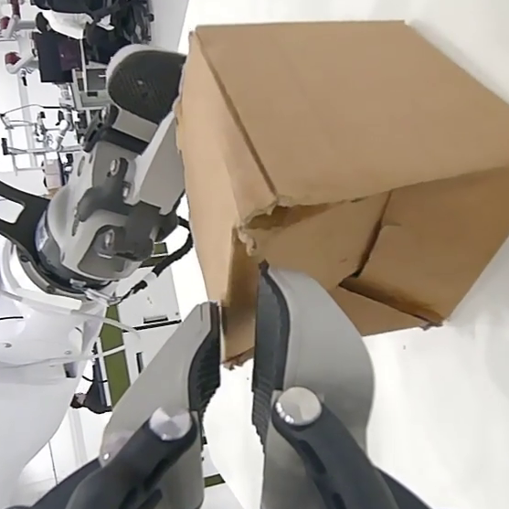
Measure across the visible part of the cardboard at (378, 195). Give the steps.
True span ≈ 10.6 cm
Edge pixels: (346, 21), (404, 327)
Apparent span = √((404 - 346)² + (327 - 21)²) = 311 px
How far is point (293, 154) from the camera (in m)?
0.11
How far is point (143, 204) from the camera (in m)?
0.20
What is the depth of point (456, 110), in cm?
11.9
